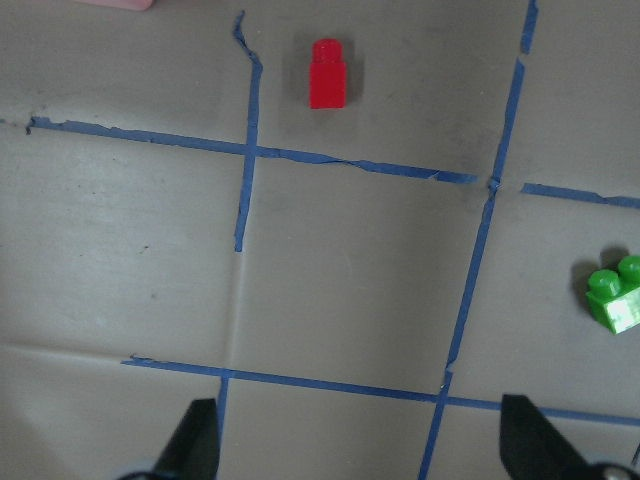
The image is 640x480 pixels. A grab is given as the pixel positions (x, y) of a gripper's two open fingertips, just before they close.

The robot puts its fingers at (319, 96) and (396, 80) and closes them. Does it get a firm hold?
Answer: No

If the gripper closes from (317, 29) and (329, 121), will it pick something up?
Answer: Yes

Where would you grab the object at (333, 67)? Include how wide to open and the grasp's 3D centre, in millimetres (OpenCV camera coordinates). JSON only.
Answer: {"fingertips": [[298, 74], [356, 75]], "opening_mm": 53, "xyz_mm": [5, -149, 420]}

